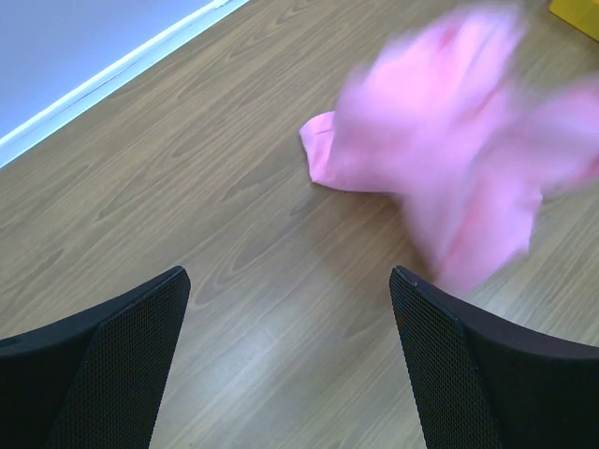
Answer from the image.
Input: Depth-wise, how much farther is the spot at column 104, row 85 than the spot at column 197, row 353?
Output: 11.4 cm
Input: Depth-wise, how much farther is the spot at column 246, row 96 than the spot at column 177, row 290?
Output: 37.5 cm
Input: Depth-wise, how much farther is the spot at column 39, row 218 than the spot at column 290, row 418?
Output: 6.9 cm
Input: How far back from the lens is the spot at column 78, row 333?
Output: 8.0 cm
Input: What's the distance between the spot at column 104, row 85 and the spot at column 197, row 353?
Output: 39.7 cm
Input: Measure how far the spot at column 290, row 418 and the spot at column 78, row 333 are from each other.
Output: 35.2 cm
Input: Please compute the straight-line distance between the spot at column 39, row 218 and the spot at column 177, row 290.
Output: 42.3 cm
